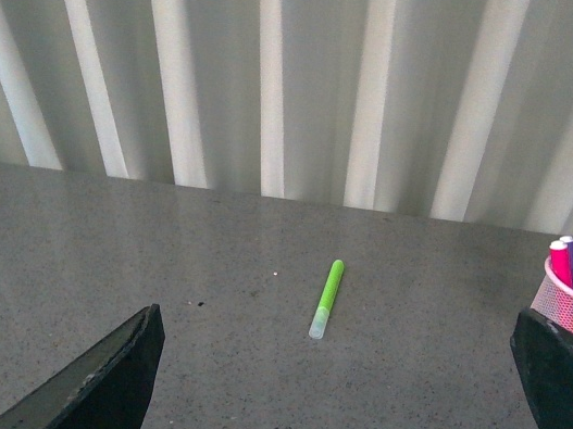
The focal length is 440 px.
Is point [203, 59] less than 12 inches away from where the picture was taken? no
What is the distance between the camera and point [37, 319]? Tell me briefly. Point [37, 319] lies at roughly 18.5 inches from the camera.
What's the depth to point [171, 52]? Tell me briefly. The z-distance from the camera to point [171, 52] is 25.1 inches.
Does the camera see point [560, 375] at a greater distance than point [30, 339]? no
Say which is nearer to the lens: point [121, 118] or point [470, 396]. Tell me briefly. Looking at point [121, 118] and point [470, 396], the camera sits closer to point [470, 396].
